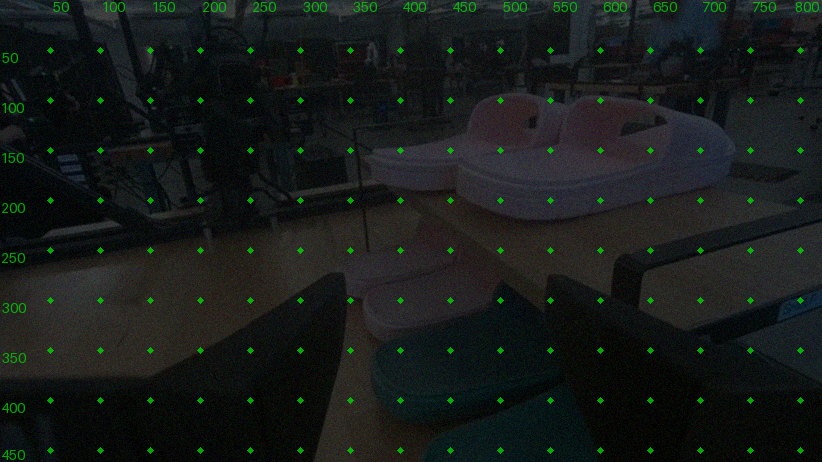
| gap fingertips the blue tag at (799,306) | 6.6 inches |
